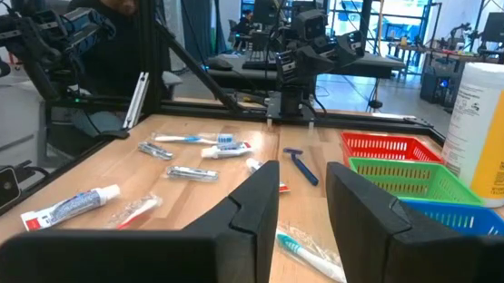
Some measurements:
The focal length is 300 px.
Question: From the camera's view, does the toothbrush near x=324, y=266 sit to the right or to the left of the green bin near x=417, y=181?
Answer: left

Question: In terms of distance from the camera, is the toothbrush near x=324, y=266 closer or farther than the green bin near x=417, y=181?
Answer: closer

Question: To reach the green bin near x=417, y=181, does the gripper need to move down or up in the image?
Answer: down

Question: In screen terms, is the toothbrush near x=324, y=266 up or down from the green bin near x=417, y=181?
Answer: down

